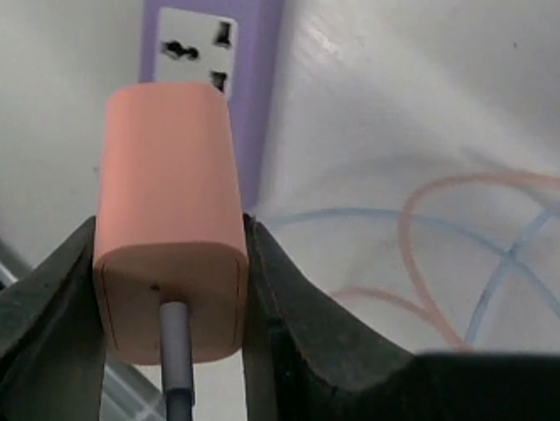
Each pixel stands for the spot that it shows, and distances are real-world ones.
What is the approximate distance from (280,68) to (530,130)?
0.10m

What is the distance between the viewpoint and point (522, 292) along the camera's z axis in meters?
0.29

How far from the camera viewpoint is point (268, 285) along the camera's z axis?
10.3 centimetres

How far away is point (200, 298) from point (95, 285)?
0.075 ft

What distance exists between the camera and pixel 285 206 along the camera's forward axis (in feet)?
1.00

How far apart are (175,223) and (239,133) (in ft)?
0.52

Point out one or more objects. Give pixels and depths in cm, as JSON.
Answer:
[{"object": "purple power strip", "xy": [212, 4], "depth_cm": 24.5}, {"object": "salmon-orange plug", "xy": [170, 214], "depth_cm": 11.5}]

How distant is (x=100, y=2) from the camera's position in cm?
29.2

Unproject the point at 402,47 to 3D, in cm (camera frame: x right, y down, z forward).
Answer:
(4.8, -6.4, 26.1)

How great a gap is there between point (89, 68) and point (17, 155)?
74 mm

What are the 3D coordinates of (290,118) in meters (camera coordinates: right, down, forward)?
(0.004, -0.040, 0.288)

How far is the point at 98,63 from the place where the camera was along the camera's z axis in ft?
1.00

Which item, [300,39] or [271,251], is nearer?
[271,251]

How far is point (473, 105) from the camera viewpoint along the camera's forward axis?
10.33 inches

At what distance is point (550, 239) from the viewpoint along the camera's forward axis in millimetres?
276

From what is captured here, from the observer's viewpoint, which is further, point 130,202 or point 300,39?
point 300,39

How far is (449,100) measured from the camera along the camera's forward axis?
0.26 metres

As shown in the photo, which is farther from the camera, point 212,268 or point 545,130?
point 545,130
